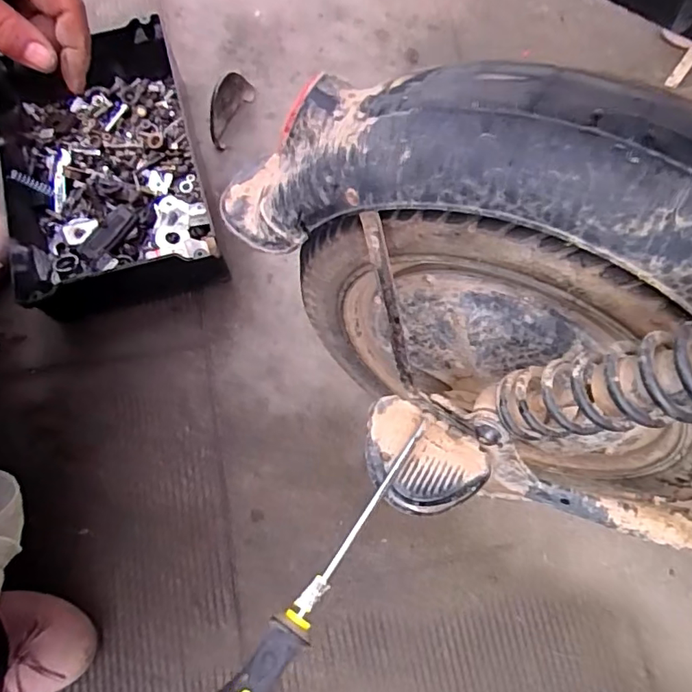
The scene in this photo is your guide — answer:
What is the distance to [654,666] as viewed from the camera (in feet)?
1.711

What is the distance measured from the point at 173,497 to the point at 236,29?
2.059 feet

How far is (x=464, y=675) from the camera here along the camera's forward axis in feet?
1.713

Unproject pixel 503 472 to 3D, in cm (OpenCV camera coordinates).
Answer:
(11.8, 9.5, 39.6)

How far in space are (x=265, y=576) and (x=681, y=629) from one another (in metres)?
0.426

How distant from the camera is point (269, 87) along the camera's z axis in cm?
71.8

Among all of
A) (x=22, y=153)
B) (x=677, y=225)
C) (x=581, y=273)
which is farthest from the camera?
(x=22, y=153)

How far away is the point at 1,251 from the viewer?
0.616 meters

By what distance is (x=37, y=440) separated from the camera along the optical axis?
0.587 metres

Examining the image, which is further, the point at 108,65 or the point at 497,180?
the point at 108,65

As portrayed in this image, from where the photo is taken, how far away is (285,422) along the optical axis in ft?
1.959

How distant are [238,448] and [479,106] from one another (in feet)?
1.453

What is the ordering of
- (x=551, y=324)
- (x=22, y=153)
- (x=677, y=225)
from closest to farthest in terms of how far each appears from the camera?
(x=677, y=225)
(x=551, y=324)
(x=22, y=153)

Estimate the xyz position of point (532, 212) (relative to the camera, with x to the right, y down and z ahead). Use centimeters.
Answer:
(8.6, -6.2, 24.9)

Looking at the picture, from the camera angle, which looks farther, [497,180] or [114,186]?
[114,186]

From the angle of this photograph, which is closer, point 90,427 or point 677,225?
point 677,225

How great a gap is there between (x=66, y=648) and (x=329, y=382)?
14.34 inches

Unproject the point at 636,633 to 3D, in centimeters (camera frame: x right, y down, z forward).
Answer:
(29.4, 29.2, 53.0)

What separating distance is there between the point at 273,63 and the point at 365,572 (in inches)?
25.44

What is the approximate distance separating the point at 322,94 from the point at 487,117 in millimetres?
106

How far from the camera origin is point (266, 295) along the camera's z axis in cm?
64.2

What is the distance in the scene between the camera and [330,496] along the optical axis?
566mm

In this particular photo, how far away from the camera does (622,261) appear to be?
0.246 metres
